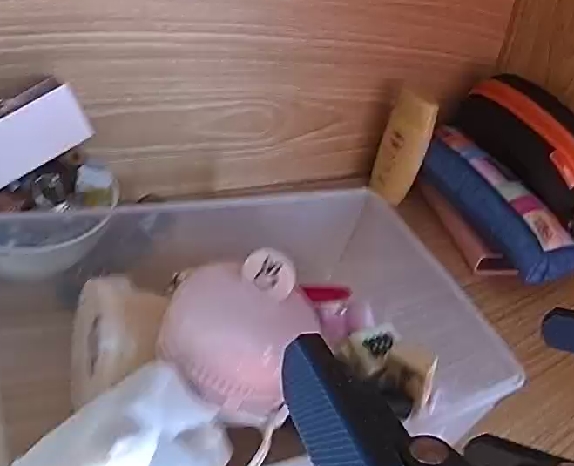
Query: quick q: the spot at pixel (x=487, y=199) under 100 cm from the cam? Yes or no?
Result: Yes.
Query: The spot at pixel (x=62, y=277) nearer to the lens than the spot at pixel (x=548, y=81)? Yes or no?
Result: Yes.
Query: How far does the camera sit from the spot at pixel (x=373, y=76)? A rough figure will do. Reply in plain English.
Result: From the look of it, the spot at pixel (x=373, y=76) is 45 cm from the camera.
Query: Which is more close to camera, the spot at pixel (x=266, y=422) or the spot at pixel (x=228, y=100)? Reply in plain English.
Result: Looking at the spot at pixel (x=266, y=422) and the spot at pixel (x=228, y=100), the camera sits closer to the spot at pixel (x=266, y=422).
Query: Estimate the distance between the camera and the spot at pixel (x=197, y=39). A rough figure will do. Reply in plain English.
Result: The distance between the camera and the spot at pixel (x=197, y=39) comes out to 35 cm.
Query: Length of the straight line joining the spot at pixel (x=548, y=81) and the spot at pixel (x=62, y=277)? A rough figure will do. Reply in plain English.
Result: The actual distance between the spot at pixel (x=548, y=81) and the spot at pixel (x=62, y=277) is close to 47 cm.
